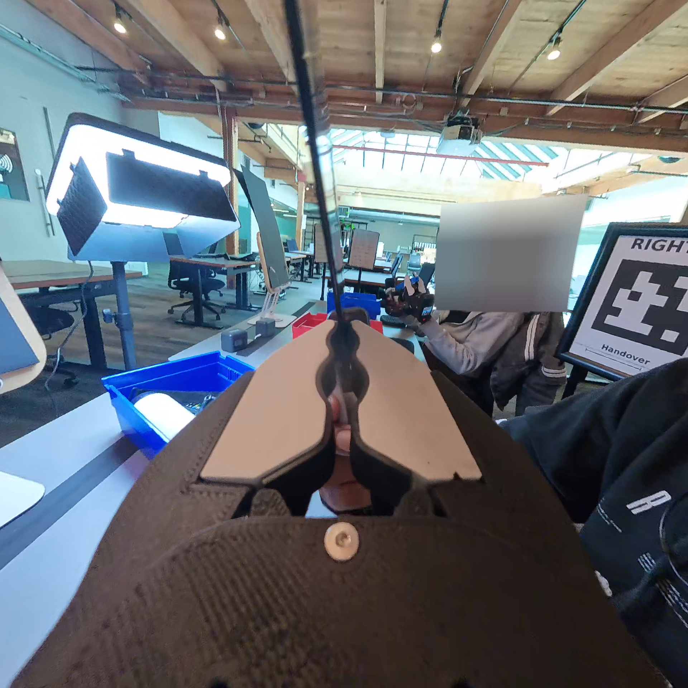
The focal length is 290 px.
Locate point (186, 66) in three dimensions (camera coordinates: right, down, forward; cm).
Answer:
(-234.4, -413.5, 430.6)

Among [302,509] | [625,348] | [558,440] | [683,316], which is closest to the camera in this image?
[302,509]

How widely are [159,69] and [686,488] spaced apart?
683.0 centimetres

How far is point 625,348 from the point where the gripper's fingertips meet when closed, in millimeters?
729

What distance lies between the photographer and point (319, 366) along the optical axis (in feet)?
0.32

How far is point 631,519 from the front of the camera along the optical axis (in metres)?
0.28

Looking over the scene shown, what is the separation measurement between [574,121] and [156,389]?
5.93 metres

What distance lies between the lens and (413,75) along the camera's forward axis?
3.97 meters

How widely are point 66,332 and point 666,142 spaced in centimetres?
767.5

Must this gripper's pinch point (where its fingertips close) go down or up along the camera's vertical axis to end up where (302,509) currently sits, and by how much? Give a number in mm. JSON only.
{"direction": "down", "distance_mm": 80}

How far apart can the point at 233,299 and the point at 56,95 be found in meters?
3.45

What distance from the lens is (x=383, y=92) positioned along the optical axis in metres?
4.21

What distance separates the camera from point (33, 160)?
148.89 inches

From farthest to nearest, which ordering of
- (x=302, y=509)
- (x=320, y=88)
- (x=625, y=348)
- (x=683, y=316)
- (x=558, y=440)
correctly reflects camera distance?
(x=625, y=348), (x=683, y=316), (x=558, y=440), (x=302, y=509), (x=320, y=88)

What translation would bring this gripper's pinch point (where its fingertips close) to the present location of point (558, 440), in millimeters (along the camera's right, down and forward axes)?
(272, 132, 221)

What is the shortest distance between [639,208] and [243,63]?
6733mm

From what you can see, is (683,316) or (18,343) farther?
(683,316)

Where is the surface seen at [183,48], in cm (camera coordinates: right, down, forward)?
(-195.5, -360.7, 351.9)

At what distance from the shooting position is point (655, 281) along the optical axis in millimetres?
548

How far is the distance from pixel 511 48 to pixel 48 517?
516.8 centimetres

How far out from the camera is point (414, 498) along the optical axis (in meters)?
0.06

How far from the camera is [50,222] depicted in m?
4.06

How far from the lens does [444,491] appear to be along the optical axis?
0.06 metres

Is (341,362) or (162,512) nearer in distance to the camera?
(162,512)

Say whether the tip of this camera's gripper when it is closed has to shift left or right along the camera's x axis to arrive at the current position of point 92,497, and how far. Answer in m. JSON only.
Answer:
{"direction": "left", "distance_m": 0.336}

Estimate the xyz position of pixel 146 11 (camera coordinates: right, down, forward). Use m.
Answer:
(-2.036, -3.422, 2.969)

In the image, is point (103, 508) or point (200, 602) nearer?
point (200, 602)
